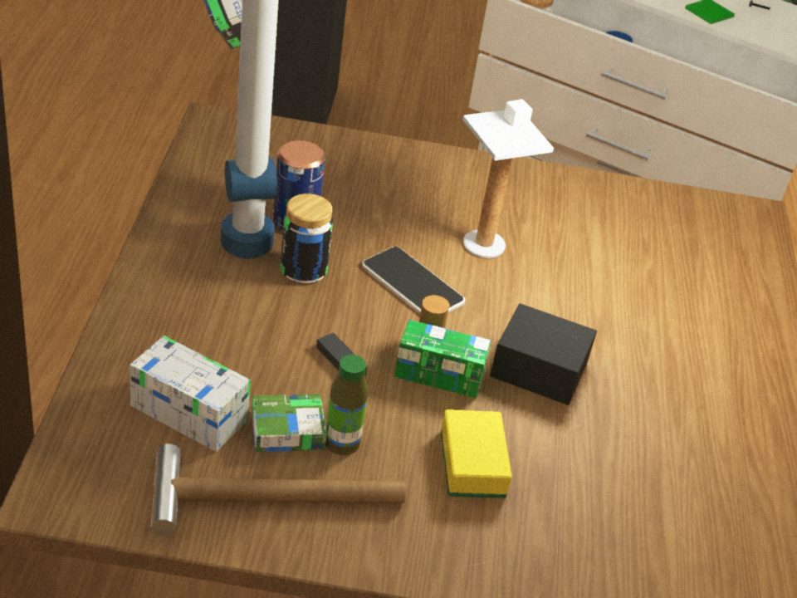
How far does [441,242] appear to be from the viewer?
184.2cm

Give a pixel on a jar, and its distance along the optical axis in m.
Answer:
(306, 238), 1.677 m

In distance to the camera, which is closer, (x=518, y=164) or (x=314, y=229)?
(x=314, y=229)

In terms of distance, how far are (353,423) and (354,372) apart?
0.077 meters

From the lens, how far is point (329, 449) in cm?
150.7

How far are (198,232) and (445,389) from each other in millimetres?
440

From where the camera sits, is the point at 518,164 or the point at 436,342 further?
the point at 518,164

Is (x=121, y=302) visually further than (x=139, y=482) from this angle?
Yes

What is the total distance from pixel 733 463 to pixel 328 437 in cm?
50.5

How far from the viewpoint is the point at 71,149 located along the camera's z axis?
3519 millimetres

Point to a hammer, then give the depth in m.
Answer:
(253, 490), 1.417 m

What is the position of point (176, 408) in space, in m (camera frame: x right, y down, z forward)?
(-0.258, 0.127, 1.476)

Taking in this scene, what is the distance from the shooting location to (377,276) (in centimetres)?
175.4

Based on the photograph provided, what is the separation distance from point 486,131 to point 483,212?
0.134 metres

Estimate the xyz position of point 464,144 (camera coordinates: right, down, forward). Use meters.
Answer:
(0.197, -0.461, 3.786)

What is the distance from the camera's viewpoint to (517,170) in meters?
2.009

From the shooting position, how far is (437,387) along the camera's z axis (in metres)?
1.609

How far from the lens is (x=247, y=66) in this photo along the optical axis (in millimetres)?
1584

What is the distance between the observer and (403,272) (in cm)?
176.7
